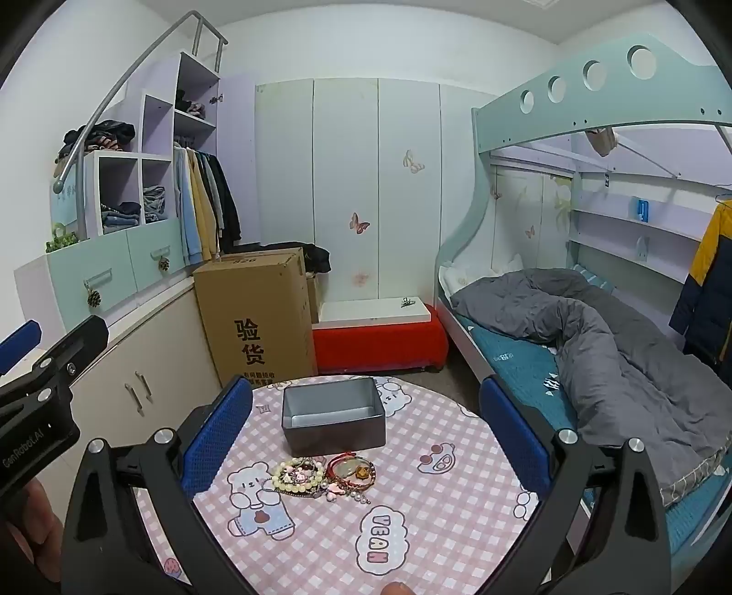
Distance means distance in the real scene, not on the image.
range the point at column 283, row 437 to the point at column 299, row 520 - 6.1 in
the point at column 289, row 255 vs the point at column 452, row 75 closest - the point at column 289, row 255
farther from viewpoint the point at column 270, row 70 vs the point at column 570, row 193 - the point at column 570, row 193
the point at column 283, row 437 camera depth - 15.6 in
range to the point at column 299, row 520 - 10.1 in
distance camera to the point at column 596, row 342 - 27.6 in
